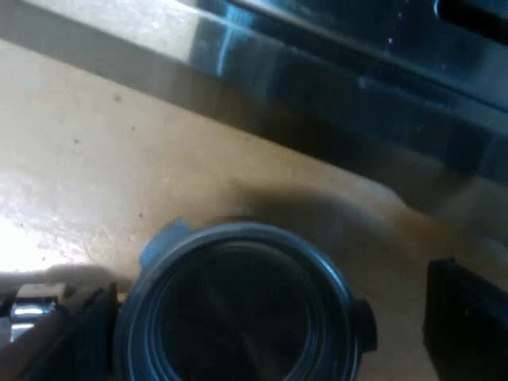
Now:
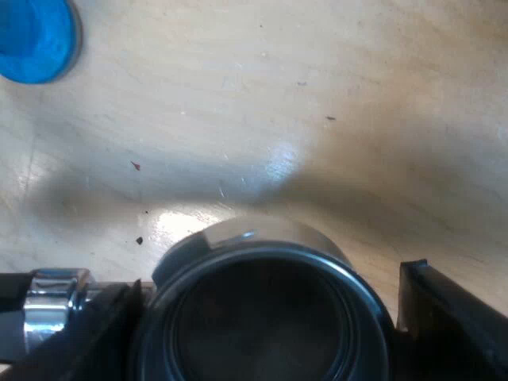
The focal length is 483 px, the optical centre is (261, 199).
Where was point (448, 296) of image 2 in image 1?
on the gripper
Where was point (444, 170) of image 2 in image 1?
out of view
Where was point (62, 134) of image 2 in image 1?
out of view
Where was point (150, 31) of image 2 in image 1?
out of view
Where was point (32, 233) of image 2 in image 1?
out of view
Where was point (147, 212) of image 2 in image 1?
out of view
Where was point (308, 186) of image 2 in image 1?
out of view
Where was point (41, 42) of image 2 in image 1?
out of view
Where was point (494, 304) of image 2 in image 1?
out of view
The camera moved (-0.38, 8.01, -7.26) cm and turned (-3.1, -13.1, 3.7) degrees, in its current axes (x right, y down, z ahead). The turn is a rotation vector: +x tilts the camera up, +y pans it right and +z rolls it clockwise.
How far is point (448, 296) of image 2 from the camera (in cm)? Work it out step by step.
Match in image 1: it moves with the camera, so can't triangulate
Estimated depth: about 9.5 cm
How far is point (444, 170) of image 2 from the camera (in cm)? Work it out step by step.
Match in image 1: out of view, so can't triangulate
Estimated depth: about 22.6 cm
